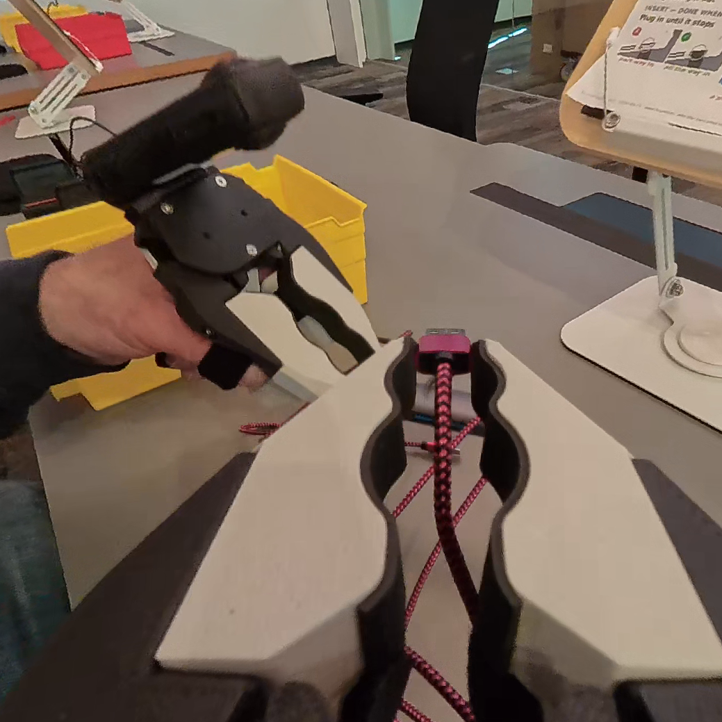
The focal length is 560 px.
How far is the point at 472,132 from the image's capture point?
129.8 centimetres

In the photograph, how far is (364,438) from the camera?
3.86 inches

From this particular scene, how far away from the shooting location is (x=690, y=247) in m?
0.580

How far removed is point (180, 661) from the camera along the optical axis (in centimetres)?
6.5

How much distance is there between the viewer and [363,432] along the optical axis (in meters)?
0.100

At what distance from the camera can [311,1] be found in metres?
5.180

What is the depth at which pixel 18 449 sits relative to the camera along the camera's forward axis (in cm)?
165.2

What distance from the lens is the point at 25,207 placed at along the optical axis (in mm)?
862

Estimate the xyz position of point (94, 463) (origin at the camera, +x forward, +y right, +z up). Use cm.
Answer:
(45.7, -19.4, -8.3)

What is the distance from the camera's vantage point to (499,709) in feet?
0.820
